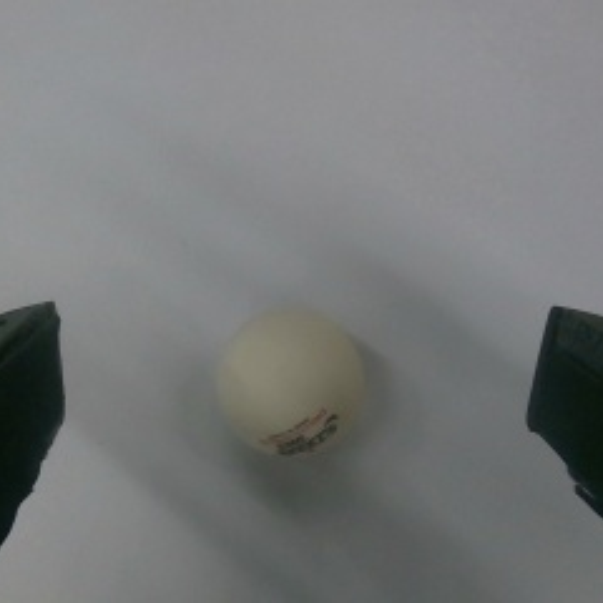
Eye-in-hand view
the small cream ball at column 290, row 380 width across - 0.04 m.
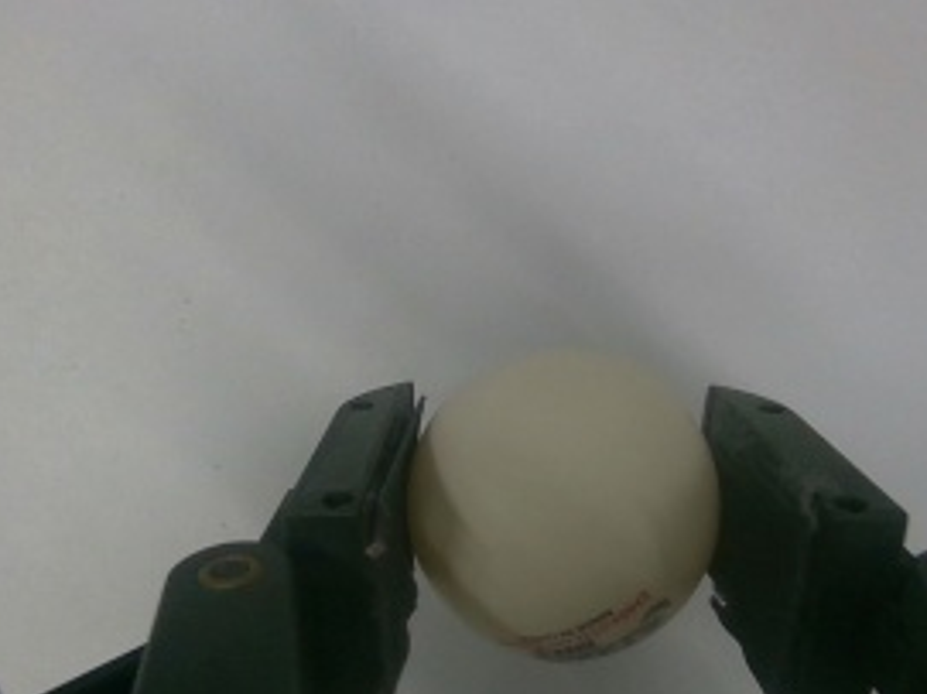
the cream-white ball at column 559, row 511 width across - 0.03 m.
